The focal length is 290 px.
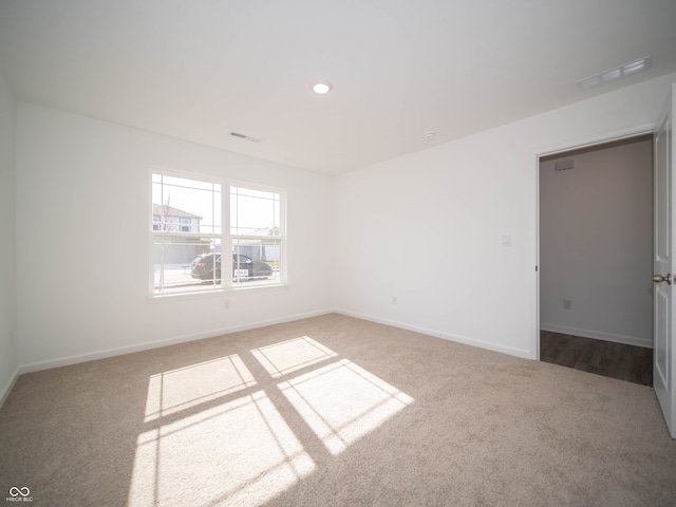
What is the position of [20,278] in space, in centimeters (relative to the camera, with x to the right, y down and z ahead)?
(-302, 24, 274)

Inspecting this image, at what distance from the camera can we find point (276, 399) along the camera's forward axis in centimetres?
227

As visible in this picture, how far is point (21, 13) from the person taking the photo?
1718 mm

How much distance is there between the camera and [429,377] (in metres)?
2.63

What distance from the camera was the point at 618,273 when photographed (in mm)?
3660

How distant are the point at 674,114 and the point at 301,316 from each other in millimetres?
4540

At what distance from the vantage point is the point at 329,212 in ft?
17.6

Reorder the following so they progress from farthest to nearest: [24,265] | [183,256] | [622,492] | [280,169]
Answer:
[280,169], [183,256], [24,265], [622,492]

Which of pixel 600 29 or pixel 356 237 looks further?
pixel 356 237

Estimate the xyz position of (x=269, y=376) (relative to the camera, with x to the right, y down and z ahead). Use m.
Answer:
(-0.64, 1.15, 2.69)

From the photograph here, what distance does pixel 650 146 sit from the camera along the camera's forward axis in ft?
11.2

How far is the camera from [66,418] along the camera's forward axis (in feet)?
6.56

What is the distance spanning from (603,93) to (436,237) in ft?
6.77

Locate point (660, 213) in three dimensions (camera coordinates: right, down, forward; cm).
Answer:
(243, -30, 216)

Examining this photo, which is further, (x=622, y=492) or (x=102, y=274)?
(x=102, y=274)

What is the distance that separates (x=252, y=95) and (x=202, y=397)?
2.63m

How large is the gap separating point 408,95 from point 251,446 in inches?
117

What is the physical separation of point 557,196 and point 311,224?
3.75 metres

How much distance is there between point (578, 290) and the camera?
398 cm

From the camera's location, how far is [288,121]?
122 inches

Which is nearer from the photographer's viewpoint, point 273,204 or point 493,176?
point 493,176

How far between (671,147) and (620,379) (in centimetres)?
199

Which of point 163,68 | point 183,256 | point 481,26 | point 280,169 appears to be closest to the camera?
point 481,26
